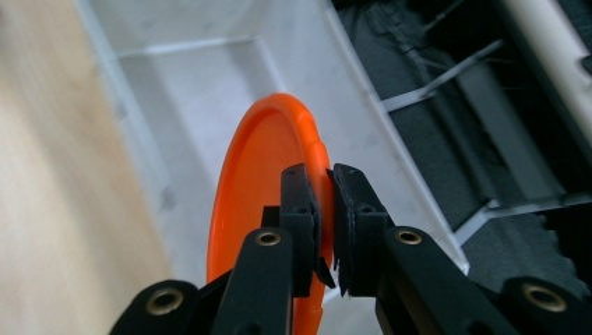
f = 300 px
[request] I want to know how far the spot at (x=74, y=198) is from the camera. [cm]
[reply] 37.5 centimeters
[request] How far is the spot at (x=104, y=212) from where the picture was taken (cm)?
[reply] 38.3 centimeters
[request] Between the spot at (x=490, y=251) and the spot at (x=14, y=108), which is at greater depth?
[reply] The spot at (x=490, y=251)
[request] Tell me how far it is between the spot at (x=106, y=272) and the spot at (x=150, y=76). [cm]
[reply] 28.1 centimeters
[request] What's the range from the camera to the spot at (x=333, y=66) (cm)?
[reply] 43.5 centimeters
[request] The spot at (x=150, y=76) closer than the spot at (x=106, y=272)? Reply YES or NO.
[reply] NO
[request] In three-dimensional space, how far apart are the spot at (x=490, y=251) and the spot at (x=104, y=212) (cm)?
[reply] 198.8 centimeters
